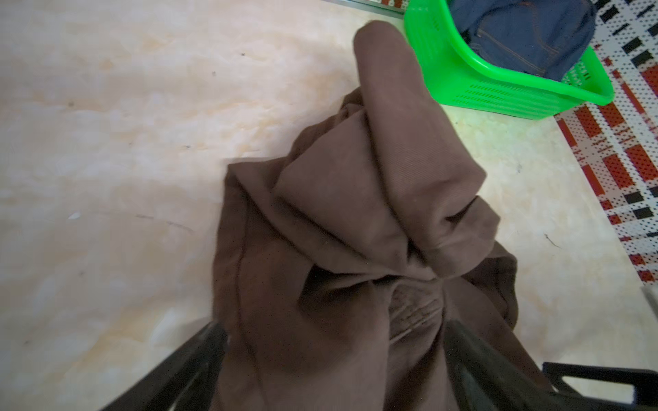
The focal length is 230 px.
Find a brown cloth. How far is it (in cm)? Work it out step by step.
Location: (360, 253)
Edge pixels: (221, 216), (497, 216)
Apparent size = 497 - 221 = 276 px
True size ~ 24.0 cm
Distance = focal length * true size / apparent size = 230 * 24.0 / 276 = 20.0 cm
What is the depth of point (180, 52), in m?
0.26
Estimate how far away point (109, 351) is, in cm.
16.7
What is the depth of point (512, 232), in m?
0.35
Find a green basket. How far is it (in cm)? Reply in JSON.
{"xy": [464, 82], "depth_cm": 33.0}
